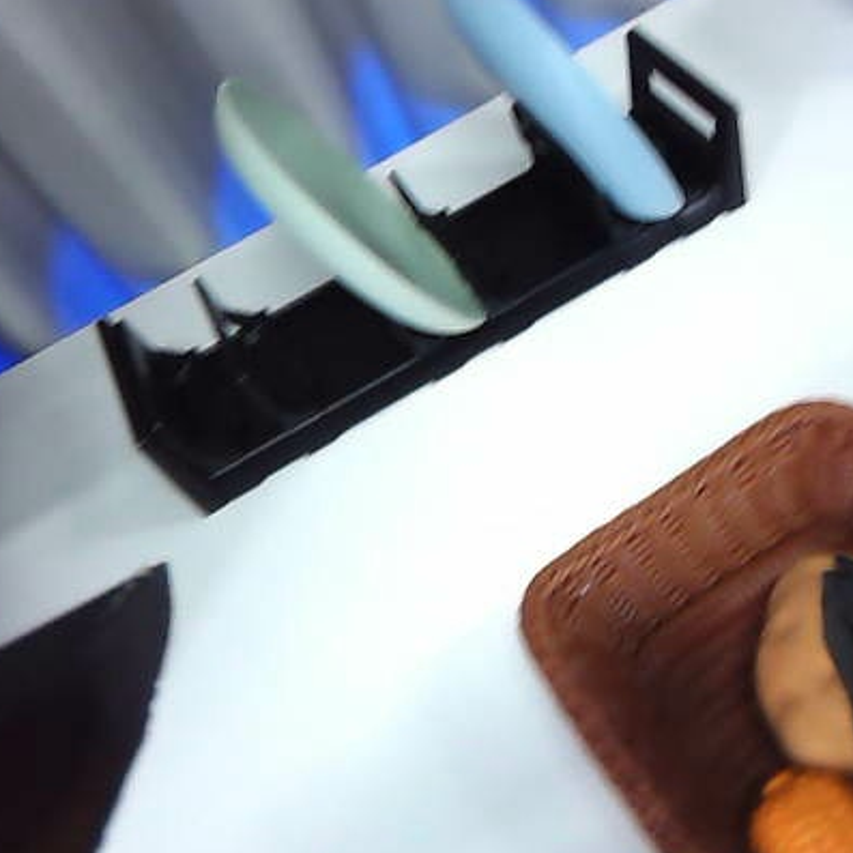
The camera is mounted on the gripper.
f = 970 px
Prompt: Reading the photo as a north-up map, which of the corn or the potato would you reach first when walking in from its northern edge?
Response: The potato

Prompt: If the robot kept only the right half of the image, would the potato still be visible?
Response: Yes

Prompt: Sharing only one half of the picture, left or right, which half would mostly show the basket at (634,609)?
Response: Right

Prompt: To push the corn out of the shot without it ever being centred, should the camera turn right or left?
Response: Left

